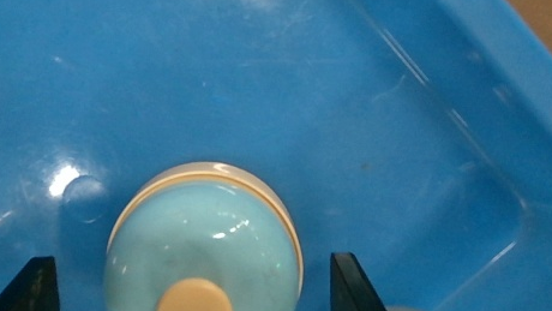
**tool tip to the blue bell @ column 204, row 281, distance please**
0.032 m

